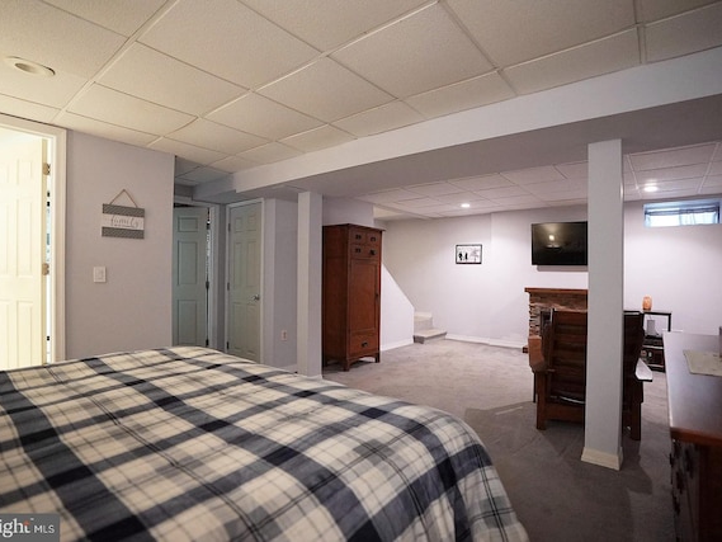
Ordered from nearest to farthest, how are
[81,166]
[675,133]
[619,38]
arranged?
[619,38] < [675,133] < [81,166]

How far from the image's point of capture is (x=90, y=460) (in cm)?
93

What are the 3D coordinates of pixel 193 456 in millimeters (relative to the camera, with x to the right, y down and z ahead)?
(-424, 472, 949)

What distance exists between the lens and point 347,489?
843 mm

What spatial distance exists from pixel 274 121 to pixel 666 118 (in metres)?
2.56

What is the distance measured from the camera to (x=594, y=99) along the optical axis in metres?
2.05

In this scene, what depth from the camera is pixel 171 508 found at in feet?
2.39

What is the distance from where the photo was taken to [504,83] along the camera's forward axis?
2.14 meters

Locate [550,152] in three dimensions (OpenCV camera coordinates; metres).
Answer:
(1.42, -0.89, 2.66)

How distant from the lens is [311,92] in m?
2.33

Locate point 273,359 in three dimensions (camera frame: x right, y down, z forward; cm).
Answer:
(-109, 112, 464)

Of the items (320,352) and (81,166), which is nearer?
(81,166)

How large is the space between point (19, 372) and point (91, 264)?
170 centimetres

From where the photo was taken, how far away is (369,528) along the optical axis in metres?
0.81

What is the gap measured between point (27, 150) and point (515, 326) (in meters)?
6.56

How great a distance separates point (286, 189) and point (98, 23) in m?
2.46

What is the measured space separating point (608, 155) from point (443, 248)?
489cm

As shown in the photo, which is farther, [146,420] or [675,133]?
[675,133]

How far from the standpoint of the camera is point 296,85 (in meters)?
2.26

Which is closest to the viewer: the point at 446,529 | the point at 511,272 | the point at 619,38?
the point at 446,529

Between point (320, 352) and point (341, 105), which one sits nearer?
point (341, 105)

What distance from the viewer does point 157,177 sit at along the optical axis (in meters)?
3.53

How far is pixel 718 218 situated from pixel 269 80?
5853mm
